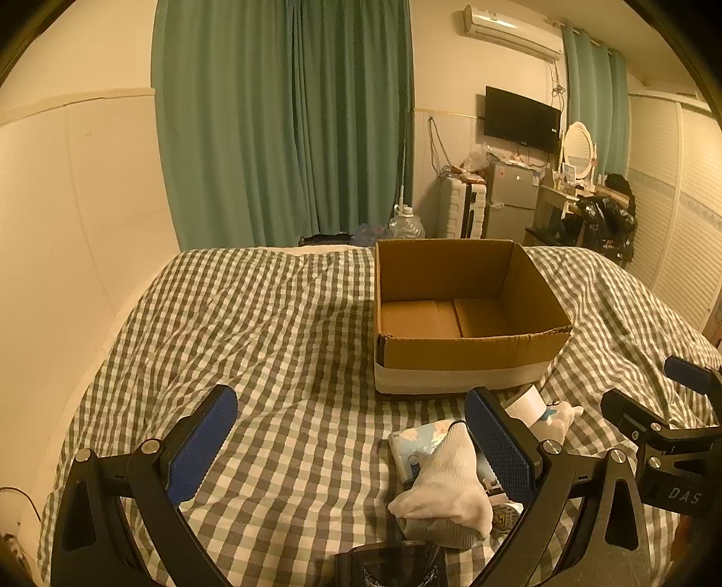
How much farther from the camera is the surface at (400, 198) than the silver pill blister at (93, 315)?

no silver pill blister visible

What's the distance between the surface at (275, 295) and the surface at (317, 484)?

approximately 33.9 centimetres

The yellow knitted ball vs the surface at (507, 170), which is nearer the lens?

not in view

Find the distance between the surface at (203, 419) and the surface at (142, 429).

approximately 30.5 centimetres

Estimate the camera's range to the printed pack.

approximately 24.8 centimetres

